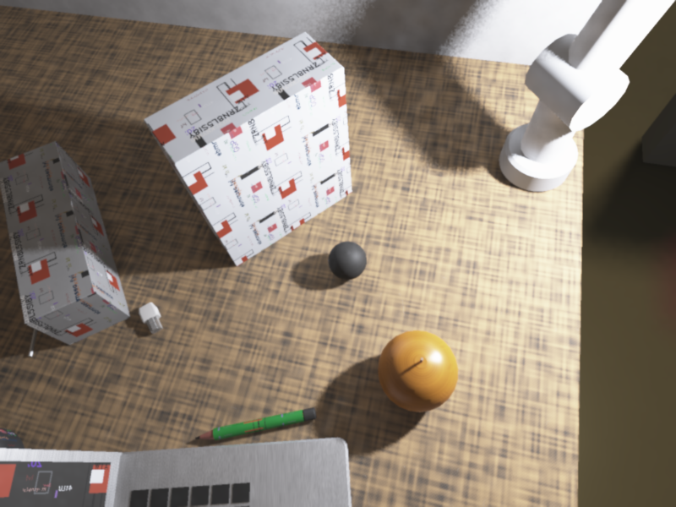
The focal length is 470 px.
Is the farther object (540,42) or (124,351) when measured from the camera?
(540,42)

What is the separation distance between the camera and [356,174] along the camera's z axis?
59.4 cm

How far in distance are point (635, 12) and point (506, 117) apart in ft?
0.77

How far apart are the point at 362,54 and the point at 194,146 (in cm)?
40.2

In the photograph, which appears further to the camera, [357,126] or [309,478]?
[357,126]

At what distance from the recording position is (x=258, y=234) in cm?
52.3

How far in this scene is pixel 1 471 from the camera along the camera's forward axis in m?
0.36

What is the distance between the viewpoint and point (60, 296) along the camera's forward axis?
45.8 cm

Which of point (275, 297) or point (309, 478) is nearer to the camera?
point (309, 478)

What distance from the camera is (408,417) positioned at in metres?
0.46

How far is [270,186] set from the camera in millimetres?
471

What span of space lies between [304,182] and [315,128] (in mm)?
71

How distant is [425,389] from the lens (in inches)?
16.15

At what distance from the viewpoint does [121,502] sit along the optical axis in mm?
432

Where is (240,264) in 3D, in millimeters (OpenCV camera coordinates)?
(-114, 13, 547)

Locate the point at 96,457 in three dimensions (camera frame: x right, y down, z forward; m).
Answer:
(-0.222, 0.187, 0.430)

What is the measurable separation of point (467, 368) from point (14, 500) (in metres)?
0.41

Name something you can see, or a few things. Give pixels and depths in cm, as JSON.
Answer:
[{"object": "plug", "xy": [150, 317], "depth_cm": 51.3}, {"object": "ball", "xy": [347, 260], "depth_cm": 49.6}, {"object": "box", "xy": [262, 145], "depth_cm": 41.9}, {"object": "marker", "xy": [259, 424], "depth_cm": 45.6}]
